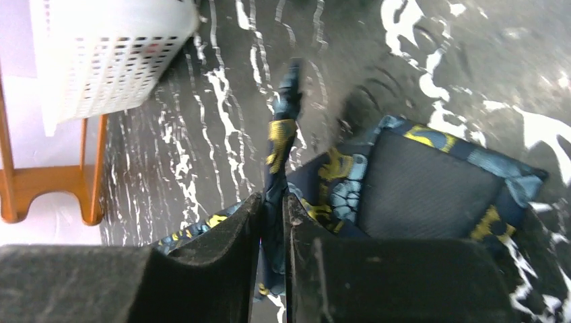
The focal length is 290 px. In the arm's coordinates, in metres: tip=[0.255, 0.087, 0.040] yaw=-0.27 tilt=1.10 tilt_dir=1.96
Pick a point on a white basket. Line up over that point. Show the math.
White basket: at (108, 42)
Spot straight below the gripper: (312, 191)
Gap right in the picture ≈ -0.136 m
Gap up in the picture ≈ 0.102 m
Picture right, in the arm's axes = (cos(yaw), sin(yaw)) = (cos(-0.27), sin(-0.27)) = (0.964, -0.267)
Picture up, in the arm's axes = (-sin(yaw), cos(yaw)) = (0.267, 0.964)
Move = gap right × picture right + gap up × picture up = -0.136 × (0.964, -0.267) + 0.102 × (0.267, 0.964) = (-0.104, 0.135) m
Target = tip + move = (0.255, 0.087) + (-0.104, 0.135) = (0.151, 0.222) m
Distance to move = √((-0.104)² + 0.135²) = 0.170 m
Lined up before moving (within 0.02 m)? 0.170 ≥ 0.02, so no
